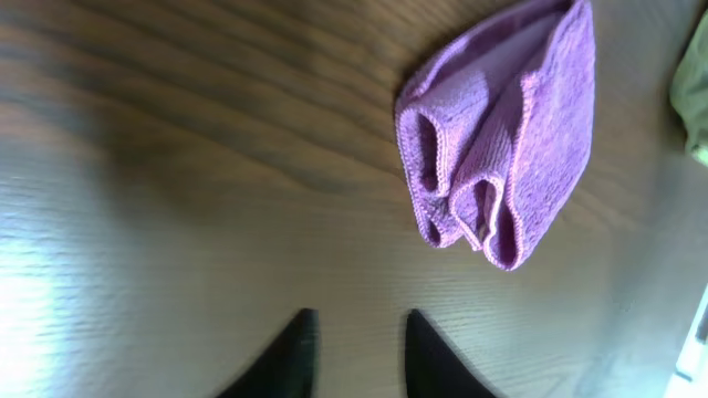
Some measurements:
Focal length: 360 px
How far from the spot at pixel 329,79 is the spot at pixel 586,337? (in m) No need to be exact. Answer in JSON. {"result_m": 0.47}
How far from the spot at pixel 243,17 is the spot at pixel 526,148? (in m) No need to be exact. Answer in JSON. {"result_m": 0.14}
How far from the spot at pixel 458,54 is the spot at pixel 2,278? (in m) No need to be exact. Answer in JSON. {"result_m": 0.21}
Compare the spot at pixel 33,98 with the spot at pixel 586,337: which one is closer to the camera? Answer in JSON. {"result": "spot at pixel 33,98"}
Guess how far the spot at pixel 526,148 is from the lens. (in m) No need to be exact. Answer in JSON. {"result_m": 0.18}
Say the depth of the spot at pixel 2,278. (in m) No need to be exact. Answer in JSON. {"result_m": 0.12}
